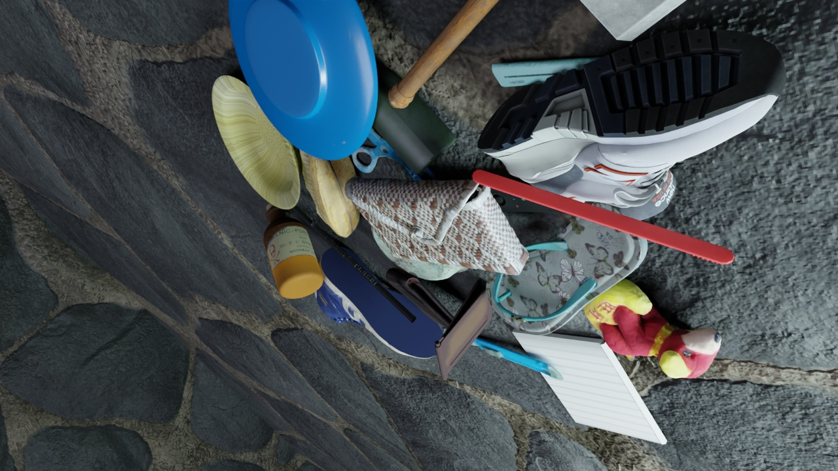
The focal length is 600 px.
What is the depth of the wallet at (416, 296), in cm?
85.7
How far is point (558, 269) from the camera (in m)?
0.610
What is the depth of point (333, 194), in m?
0.748
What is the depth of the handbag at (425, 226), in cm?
63.1
